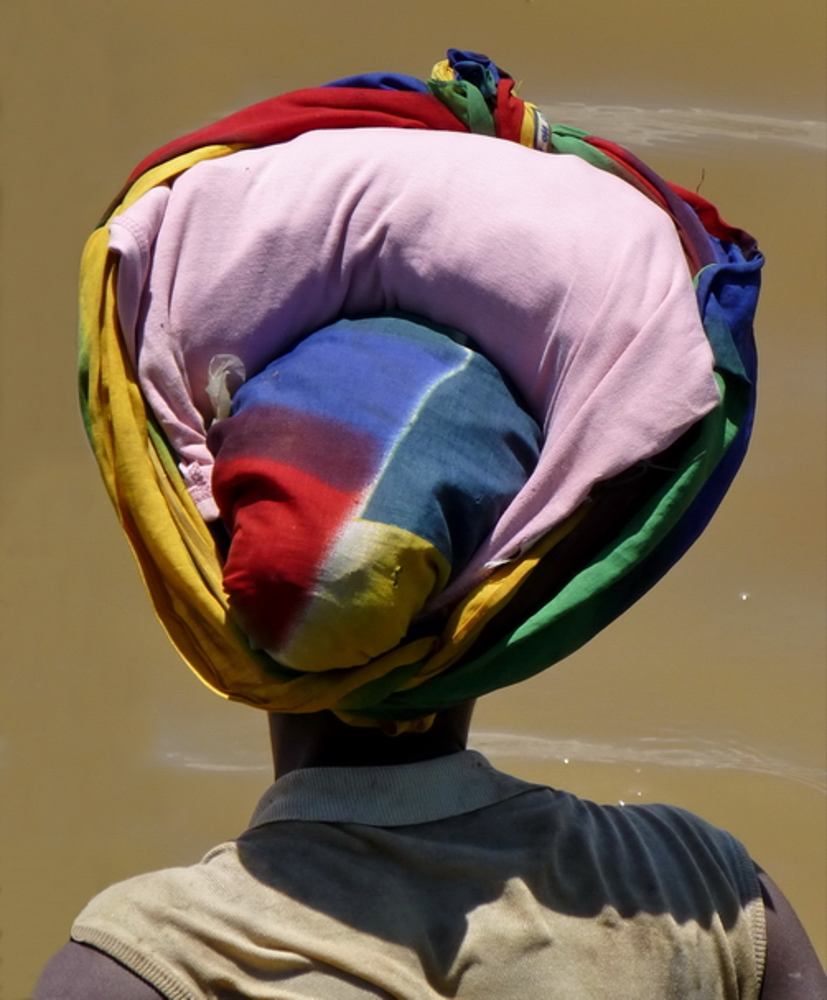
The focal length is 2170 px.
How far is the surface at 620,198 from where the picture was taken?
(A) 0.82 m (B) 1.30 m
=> B
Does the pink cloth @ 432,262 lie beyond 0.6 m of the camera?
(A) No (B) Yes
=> B
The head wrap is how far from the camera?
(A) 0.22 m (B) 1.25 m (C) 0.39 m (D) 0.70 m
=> B
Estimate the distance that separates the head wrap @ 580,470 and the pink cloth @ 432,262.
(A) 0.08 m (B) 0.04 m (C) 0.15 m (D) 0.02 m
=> C
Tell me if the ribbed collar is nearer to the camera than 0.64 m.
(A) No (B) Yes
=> A
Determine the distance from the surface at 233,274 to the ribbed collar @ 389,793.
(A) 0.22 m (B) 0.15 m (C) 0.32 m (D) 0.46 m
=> C
